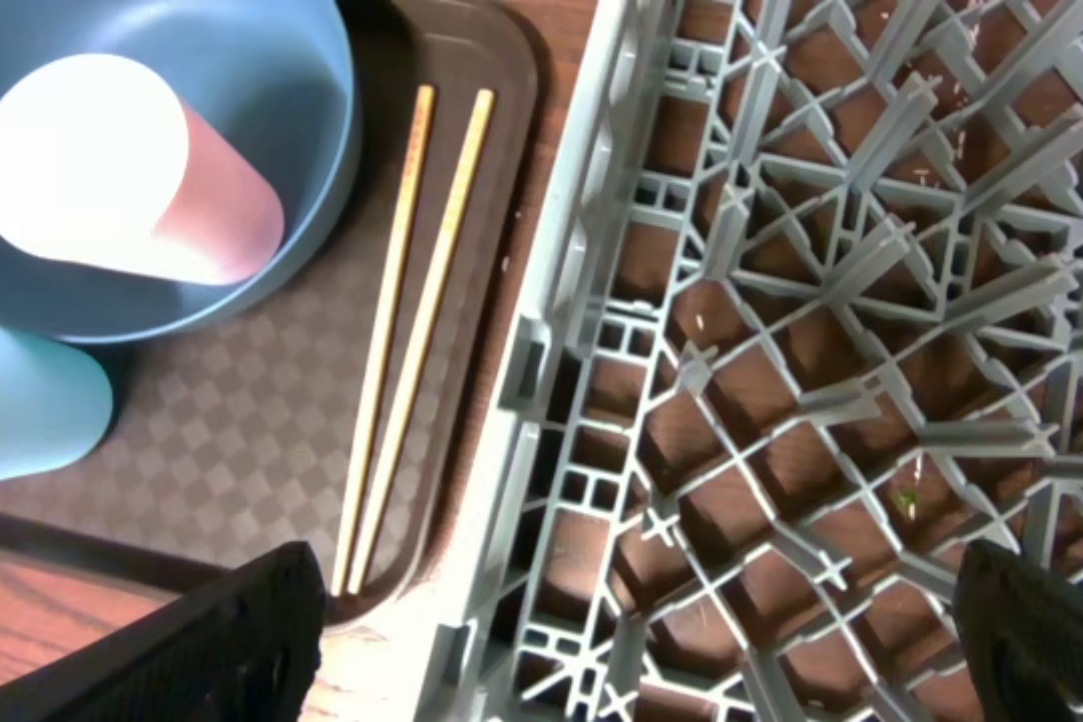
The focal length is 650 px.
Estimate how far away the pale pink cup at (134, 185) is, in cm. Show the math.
Physical size: about 7.2 cm
Opposite edges: (121, 269), (152, 73)
Size in pixels = sqrt((152 - 121)^2 + (269 - 73)^2) = 198 px
Depth = focal length * physical size / size in pixels = 650 * 7.2 / 198 = 23.6 cm
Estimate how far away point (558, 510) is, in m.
0.279
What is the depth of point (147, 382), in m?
0.307
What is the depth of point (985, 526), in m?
0.265
